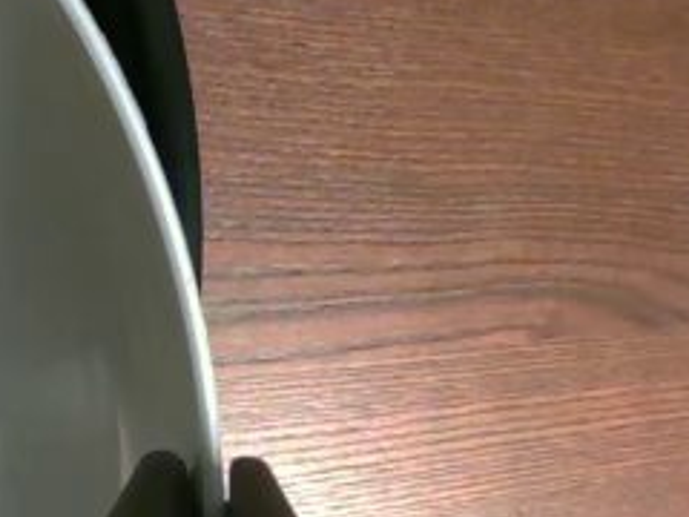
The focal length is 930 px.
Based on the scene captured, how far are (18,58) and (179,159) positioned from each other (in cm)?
7.9

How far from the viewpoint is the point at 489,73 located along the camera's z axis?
25.6 centimetres

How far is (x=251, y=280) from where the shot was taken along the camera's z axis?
0.220 meters

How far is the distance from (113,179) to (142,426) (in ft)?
0.094

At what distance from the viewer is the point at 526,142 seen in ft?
0.868

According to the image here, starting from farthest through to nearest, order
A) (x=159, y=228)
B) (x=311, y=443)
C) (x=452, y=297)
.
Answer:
1. (x=452, y=297)
2. (x=311, y=443)
3. (x=159, y=228)

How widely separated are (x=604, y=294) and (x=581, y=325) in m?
0.012

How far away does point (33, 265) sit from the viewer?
108mm

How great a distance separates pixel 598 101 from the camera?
0.279 m

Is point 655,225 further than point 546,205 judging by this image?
Yes

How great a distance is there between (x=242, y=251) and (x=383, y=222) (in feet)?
0.133

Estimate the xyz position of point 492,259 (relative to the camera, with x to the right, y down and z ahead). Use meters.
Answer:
(0.038, 0.000, 0.260)

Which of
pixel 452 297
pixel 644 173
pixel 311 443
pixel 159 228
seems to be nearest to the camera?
pixel 159 228

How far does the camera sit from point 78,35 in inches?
3.98

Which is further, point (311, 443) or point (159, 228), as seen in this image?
point (311, 443)

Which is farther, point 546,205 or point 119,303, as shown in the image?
point 546,205

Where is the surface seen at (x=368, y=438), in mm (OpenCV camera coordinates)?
(5, 44, 242)

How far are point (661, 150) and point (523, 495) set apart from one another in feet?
0.360

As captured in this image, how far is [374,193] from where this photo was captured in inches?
9.34

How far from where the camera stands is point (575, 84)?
0.274m

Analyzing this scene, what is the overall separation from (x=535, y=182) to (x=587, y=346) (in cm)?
5.1

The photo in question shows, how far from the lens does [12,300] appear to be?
11.0cm

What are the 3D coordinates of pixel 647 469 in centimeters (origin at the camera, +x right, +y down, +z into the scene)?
(8.7, 6.1, 29.9)
